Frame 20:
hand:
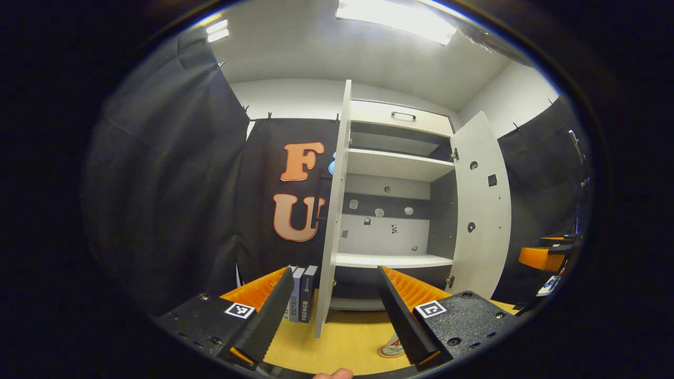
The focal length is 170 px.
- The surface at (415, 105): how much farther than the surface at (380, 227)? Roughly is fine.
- 120 cm farther.
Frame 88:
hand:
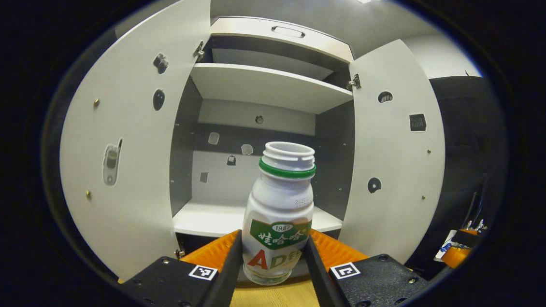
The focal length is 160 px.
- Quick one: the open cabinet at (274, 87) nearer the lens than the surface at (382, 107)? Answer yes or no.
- no
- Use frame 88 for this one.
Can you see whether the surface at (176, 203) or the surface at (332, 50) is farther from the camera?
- Probably the surface at (332, 50).
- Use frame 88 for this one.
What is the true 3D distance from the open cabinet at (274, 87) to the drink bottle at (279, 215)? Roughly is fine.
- Somewhere around 44 cm.
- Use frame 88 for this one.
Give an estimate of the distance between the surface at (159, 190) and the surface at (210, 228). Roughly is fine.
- Looks like 16 cm.
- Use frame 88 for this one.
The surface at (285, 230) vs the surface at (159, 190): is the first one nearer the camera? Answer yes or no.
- yes
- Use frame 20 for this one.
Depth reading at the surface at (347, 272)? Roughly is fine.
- Maybe 70 cm.
